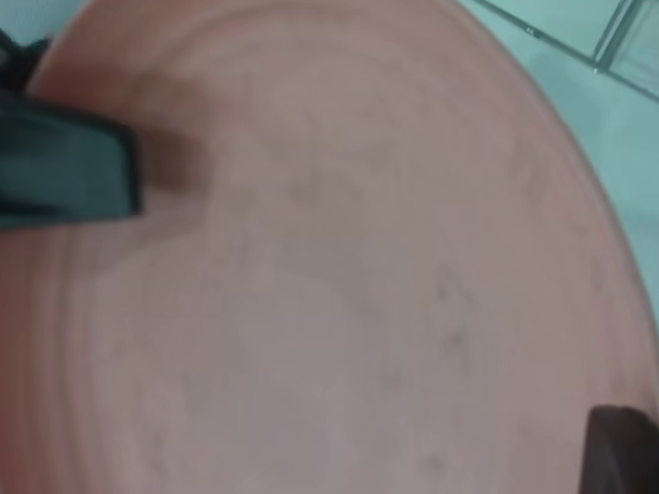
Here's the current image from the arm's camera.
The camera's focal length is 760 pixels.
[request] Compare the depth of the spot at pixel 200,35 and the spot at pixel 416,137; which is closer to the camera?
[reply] spot at pixel 416,137
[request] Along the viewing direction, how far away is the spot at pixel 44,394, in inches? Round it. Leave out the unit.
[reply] 9
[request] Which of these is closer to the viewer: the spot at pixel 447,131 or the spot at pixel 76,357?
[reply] spot at pixel 447,131
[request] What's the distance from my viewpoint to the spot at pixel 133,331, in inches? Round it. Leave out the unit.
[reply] 9
